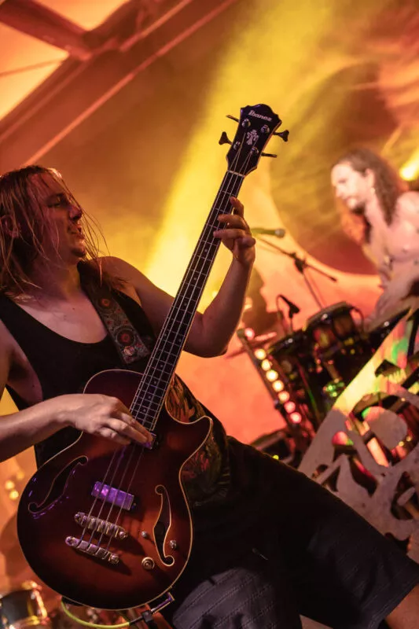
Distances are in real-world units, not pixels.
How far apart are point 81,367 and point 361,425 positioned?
2.69m

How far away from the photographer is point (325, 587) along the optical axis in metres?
1.58

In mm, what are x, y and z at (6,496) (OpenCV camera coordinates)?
(-1635, 1467, 4410)

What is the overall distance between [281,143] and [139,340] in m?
4.09

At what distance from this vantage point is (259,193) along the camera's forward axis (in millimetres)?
5559

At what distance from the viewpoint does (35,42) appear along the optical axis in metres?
4.59

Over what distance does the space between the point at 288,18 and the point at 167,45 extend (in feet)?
3.73

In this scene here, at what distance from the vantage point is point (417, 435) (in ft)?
11.3

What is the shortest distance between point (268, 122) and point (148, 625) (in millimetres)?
1576

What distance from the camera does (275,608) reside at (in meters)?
1.37

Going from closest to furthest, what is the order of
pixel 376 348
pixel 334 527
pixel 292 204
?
1. pixel 334 527
2. pixel 376 348
3. pixel 292 204

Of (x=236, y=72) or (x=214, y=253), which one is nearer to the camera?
(x=214, y=253)

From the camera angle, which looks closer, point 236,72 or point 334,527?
point 334,527

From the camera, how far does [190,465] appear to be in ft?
4.97

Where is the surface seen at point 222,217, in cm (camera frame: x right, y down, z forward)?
(4, -29, 165)

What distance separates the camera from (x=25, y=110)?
5.06 m

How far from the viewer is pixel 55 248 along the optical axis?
1.75 m

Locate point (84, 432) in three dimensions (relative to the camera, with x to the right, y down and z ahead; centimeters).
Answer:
(-34, 32, 148)

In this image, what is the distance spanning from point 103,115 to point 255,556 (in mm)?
4736

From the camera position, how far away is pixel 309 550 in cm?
159

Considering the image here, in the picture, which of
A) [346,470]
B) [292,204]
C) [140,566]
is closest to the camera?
[140,566]

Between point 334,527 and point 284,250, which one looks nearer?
point 334,527

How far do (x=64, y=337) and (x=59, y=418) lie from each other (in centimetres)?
29
